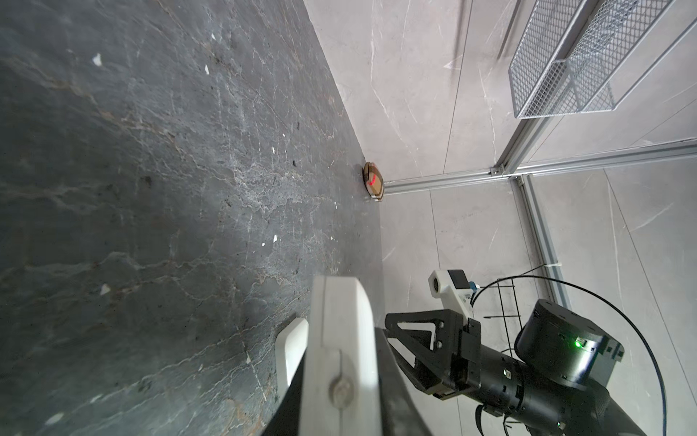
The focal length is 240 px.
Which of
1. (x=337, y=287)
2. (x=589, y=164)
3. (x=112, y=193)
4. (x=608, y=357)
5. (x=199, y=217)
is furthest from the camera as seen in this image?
(x=589, y=164)

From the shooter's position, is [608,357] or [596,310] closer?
[608,357]

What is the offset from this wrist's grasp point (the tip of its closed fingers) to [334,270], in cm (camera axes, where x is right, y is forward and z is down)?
(-1.8, 23.0, 2.8)

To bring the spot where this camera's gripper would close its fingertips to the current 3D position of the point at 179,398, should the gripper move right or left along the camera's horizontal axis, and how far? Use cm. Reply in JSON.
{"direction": "left", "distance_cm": 7.4}

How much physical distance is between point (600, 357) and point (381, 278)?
0.509 meters

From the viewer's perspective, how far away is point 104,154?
9.1 cm

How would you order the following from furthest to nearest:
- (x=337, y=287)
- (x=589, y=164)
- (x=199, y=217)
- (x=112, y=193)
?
(x=589, y=164)
(x=199, y=217)
(x=112, y=193)
(x=337, y=287)

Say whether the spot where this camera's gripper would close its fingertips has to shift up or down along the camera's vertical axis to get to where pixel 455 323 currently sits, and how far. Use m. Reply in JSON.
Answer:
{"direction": "down", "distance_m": 0.072}

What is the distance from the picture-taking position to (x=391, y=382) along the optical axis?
2.69 inches

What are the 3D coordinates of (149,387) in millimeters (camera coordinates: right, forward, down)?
(-80, 98, 67)

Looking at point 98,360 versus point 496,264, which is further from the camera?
point 496,264

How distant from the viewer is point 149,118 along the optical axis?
0.108 metres

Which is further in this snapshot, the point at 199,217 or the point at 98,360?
the point at 199,217

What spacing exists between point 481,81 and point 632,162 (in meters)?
0.644

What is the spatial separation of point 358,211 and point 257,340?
35.8 cm

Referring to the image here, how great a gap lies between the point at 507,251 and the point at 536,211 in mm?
140

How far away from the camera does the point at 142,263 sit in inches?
3.92

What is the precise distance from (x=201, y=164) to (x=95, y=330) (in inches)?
3.12

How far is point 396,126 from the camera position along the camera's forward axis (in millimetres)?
600

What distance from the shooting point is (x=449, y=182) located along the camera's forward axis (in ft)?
2.755

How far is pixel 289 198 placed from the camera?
225mm

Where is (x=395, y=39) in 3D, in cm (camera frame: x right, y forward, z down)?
(7.8, 39.9, -25.6)

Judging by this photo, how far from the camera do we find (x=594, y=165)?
2.433 ft

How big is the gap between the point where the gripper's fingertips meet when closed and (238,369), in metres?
0.090

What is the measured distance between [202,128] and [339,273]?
254 millimetres

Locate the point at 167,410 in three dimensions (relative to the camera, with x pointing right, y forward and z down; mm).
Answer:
(-77, 103, 81)

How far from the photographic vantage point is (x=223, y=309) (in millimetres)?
137
